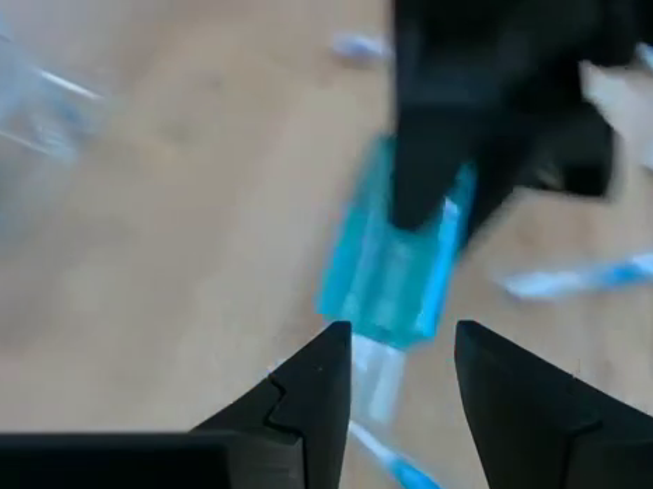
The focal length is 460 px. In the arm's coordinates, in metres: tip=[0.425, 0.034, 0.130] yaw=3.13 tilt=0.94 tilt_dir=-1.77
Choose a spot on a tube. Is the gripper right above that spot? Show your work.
Tube: at (398, 268)
Spot straight below the gripper: (313, 440)
Error right in the image ≈ 0.002 m
Error up in the image ≈ 0.023 m
Image right, in the arm's axes = (cos(yaw), sin(yaw)) = (cos(3.13), sin(3.13)) = (-1.000, 0.012)
Image up, in the arm's axes = (-sin(yaw), cos(yaw)) = (-0.012, -1.000)
Move = error right × image right + error up × image up = 0.002 × (-1.000, 0.012) + 0.023 × (-0.012, -1.000) = (-0.002, -0.023) m
Goal = tip + move = (0.425, 0.034) + (-0.002, -0.023) = (0.423, 0.011) m
Length of the move = √((-0.002)² + (-0.023)²) = 0.023 m
Lined up (within 0.02 m)? 0.023 ≥ 0.02, so no
